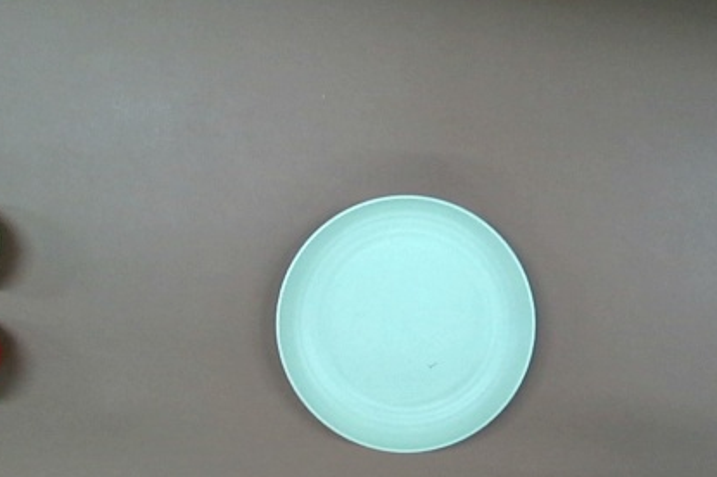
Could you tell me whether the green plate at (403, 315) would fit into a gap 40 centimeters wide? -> Yes
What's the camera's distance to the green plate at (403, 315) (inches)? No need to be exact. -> 23
